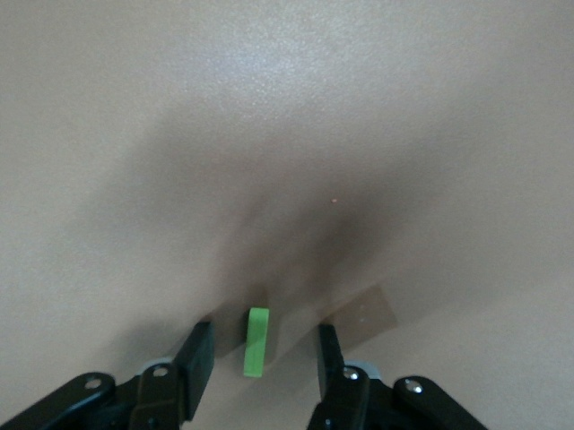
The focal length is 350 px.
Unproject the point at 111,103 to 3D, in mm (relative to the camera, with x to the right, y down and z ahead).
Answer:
(-68, -44, 133)

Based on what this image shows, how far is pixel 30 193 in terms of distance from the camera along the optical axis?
141 mm

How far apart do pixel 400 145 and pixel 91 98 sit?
0.396 ft

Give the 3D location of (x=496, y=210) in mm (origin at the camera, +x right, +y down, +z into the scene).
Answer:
(85, -3, 141)

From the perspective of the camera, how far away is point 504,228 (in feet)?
0.468

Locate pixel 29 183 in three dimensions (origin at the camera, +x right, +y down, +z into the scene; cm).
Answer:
(-10.6, -1.4, 14.0)

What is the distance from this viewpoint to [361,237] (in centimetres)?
14.4

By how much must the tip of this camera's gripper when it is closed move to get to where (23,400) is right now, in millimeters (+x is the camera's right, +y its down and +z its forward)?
(-115, 28, 0)

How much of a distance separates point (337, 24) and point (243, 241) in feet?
0.297

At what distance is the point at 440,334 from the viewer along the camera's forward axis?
0.154 m

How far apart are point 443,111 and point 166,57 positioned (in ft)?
0.350

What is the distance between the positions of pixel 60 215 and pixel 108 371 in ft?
0.247

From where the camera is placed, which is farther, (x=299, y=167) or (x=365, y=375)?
(x=299, y=167)

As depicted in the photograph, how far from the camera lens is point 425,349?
6.15 inches

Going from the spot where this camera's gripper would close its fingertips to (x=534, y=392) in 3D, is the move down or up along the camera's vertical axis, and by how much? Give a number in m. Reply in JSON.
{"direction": "down", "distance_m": 0.023}

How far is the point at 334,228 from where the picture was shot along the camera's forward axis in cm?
14.4

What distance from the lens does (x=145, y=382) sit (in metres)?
0.110

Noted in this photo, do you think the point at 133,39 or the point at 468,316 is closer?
the point at 133,39

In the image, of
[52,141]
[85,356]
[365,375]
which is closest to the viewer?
[365,375]

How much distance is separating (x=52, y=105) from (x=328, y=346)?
0.467ft

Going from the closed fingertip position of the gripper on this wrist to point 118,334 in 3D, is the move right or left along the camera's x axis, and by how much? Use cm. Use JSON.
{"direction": "left", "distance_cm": 6.6}

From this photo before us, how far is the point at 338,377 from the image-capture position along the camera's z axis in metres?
0.113

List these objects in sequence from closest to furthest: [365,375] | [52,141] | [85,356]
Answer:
1. [365,375]
2. [52,141]
3. [85,356]

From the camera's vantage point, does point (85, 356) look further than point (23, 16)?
Yes

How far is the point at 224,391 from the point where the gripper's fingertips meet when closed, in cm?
3.0

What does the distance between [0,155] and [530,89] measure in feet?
0.684

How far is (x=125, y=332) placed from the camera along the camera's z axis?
0.156 metres
